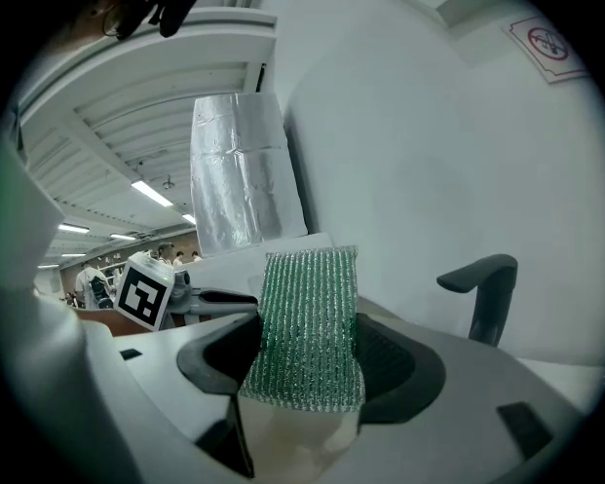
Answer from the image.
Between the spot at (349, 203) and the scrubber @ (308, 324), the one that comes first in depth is the scrubber @ (308, 324).
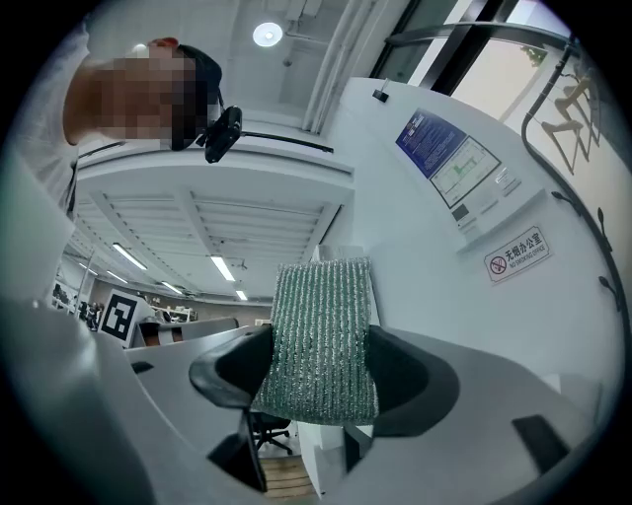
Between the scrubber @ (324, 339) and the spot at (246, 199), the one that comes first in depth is the scrubber @ (324, 339).
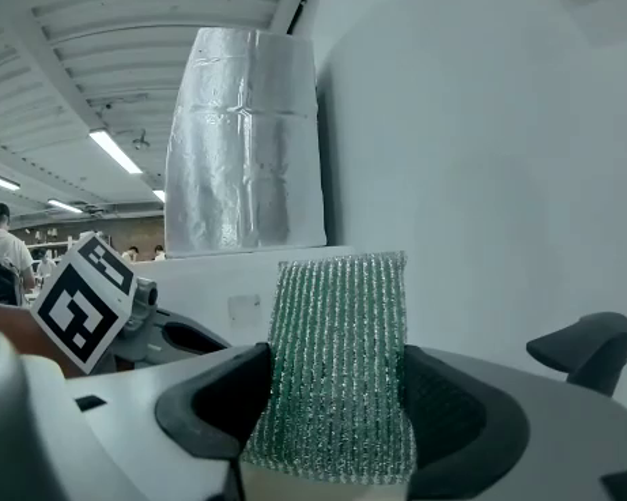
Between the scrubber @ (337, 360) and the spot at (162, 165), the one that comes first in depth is the scrubber @ (337, 360).
